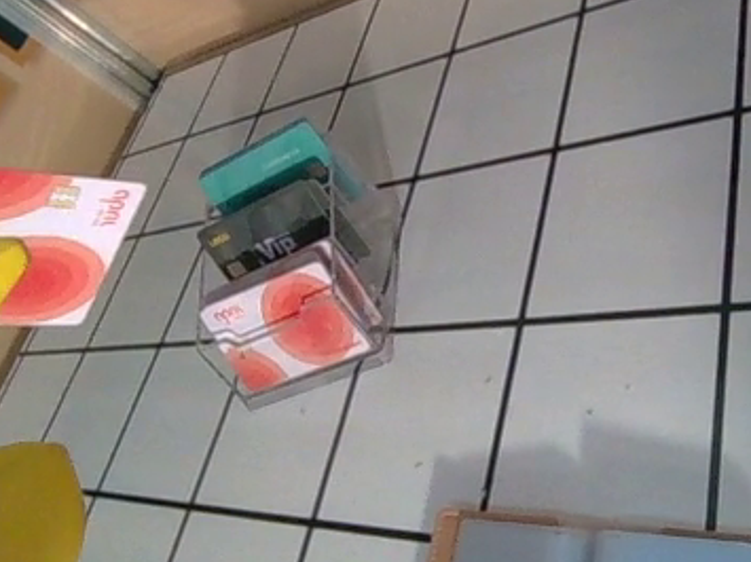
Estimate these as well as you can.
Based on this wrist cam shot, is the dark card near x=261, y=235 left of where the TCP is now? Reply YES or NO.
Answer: YES.
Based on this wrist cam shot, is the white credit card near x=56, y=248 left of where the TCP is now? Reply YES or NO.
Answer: YES.
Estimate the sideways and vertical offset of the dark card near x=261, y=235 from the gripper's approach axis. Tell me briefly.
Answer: Go 12 centimeters to the left and 17 centimeters down.
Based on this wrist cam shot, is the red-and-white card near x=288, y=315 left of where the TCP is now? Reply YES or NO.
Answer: YES.
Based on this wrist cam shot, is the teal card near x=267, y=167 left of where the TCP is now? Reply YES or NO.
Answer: YES.
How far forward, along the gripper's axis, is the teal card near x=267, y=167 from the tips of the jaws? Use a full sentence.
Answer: Projected onto the approach axis, the distance from the fingertips to the teal card near x=267, y=167 comes to 36 centimeters.
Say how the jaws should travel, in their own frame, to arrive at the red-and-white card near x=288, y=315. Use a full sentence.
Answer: Move the gripper 10 centimeters to the left, 19 centimeters down and 29 centimeters forward.
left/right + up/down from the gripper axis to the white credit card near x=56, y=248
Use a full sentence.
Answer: The gripper should go 15 centimeters to the left and 9 centimeters down.
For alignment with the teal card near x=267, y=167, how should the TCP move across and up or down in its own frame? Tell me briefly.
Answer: You'd move 12 centimeters to the left and 14 centimeters down.
